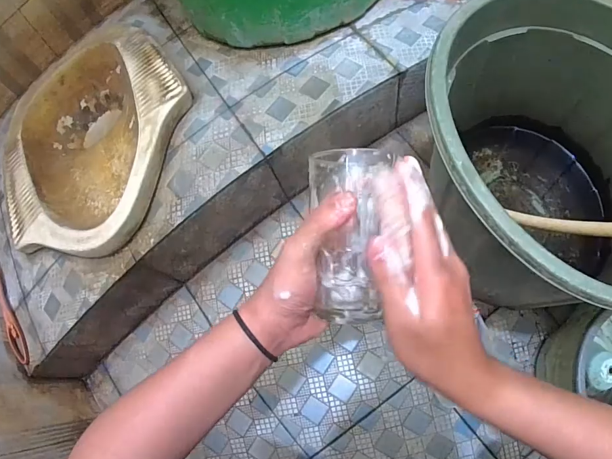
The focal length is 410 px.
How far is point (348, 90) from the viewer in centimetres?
61.0

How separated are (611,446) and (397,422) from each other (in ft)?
1.506

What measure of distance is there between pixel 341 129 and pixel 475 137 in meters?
0.263

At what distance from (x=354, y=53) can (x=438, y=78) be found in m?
0.337

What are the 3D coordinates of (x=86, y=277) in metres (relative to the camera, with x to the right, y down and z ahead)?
(-0.369, 0.064, 0.593)

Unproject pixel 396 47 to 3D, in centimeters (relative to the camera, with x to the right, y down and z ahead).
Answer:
(13.4, -30.9, 61.8)

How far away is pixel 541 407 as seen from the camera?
230 millimetres

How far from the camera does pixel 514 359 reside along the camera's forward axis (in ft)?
1.984

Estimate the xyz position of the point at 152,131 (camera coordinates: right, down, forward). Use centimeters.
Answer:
(-24.5, -15.5, 59.0)

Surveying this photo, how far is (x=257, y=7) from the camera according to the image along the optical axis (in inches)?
21.71

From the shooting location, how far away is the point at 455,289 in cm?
26.6

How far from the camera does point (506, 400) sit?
0.241 metres

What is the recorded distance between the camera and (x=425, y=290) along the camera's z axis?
0.869 ft

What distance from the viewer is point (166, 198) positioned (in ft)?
1.984

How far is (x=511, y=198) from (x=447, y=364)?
51.6 cm

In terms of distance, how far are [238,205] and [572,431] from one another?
566 millimetres

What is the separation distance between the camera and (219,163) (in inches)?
23.83

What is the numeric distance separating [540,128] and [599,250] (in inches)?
9.99
